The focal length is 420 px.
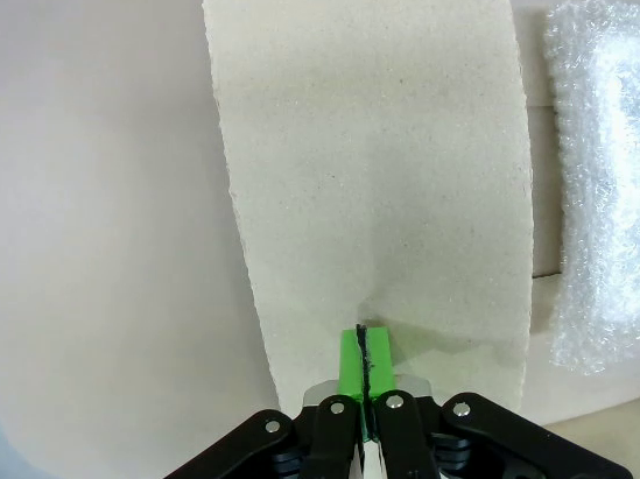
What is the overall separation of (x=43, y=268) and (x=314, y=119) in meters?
0.252

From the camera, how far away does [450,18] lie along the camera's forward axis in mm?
118

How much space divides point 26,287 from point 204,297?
0.528ft

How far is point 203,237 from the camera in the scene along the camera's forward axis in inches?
9.65

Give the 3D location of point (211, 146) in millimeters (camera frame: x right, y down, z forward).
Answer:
(-61, -52, 229)

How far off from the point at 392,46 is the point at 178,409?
28.2 centimetres

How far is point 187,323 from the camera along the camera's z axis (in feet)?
0.866

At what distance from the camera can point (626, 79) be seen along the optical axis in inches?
7.41

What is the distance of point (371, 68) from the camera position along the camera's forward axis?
0.415 feet

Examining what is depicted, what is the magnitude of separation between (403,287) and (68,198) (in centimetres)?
22.9

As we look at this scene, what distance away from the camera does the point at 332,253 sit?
0.478 feet

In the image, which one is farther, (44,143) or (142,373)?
(142,373)

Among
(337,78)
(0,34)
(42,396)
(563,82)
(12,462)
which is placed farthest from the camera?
(12,462)

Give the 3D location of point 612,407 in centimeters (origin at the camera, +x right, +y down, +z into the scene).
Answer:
(22.3, 13.0, 25.0)

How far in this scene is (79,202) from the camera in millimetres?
249

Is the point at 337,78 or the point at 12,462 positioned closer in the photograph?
the point at 337,78

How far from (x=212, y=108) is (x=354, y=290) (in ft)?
0.452

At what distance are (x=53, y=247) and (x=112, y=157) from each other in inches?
3.46

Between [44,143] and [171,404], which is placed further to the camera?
[171,404]

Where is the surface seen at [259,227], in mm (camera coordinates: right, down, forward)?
(-21, -4, 147)

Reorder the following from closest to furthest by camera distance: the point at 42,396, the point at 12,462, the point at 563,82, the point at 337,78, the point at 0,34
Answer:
the point at 337,78 → the point at 563,82 → the point at 0,34 → the point at 42,396 → the point at 12,462

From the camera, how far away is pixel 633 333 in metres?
0.231

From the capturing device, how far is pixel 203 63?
0.708 feet
